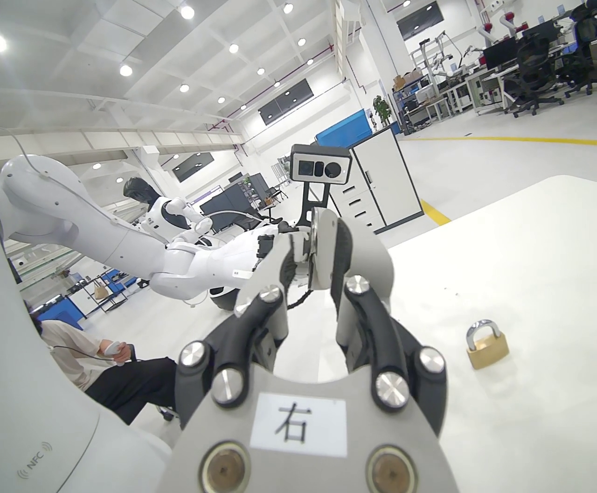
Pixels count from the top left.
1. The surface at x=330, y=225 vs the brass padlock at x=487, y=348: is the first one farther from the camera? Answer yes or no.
no
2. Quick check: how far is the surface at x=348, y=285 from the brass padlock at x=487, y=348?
Looks like 0.9ft.
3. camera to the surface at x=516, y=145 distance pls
Roughly 7.7ft.
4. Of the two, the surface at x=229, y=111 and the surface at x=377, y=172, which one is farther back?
It would be the surface at x=229, y=111.
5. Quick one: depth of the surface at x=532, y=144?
Maybe 7.0ft.
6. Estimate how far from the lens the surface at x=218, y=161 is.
Looks like 18.9ft.
